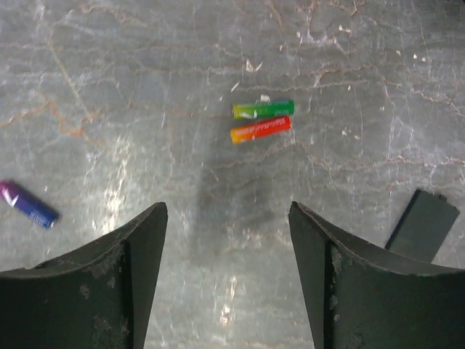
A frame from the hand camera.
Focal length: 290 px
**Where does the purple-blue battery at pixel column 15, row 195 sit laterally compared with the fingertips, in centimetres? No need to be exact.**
left by 14 centimetres

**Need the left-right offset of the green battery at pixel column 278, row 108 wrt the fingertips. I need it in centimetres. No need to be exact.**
right by 4 centimetres

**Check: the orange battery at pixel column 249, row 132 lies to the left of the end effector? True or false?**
false

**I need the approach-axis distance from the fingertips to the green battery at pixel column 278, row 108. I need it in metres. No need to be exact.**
about 0.08 metres

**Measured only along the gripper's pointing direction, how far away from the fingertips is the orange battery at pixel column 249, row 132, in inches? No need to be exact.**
about 3 inches

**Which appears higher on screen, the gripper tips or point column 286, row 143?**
point column 286, row 143

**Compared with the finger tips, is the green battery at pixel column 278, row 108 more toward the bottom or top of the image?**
top

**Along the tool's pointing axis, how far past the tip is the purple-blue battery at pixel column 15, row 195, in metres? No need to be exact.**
about 0.03 metres

